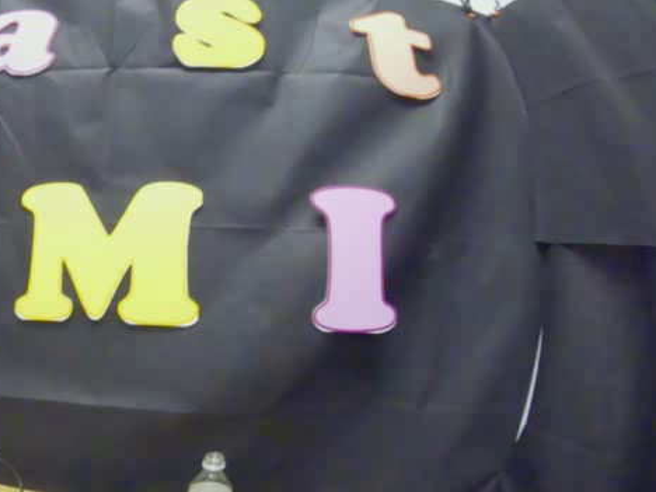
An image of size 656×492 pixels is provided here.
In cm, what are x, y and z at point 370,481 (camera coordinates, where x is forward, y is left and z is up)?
(82.5, -12.9, -52.9)

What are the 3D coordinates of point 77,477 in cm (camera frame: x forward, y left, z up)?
(65.4, 45.8, -50.6)

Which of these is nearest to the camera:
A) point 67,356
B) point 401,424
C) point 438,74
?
point 67,356

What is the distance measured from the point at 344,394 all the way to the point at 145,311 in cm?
42.0

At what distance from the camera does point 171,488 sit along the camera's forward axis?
710mm

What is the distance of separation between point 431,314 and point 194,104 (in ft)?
2.142

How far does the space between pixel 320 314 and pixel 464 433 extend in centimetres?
44.8

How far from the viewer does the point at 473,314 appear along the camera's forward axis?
91.3cm

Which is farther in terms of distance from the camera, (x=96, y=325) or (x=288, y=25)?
(x=288, y=25)

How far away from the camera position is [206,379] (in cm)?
76.1

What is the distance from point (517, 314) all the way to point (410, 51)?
688mm

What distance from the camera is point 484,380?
0.907 m

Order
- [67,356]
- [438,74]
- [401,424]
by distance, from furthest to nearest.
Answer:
[438,74], [401,424], [67,356]

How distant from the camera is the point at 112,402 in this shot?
702 millimetres

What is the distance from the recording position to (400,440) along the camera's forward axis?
2.785 feet

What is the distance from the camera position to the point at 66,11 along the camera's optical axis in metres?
0.819

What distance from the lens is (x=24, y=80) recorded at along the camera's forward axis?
0.767m

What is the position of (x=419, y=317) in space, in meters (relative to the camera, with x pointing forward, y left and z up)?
(0.882, -0.188, -0.147)

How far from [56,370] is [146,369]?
0.175 m

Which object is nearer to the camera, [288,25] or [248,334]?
[248,334]

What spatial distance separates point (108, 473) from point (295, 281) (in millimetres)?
558

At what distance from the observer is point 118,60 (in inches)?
32.57

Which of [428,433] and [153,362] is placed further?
[428,433]
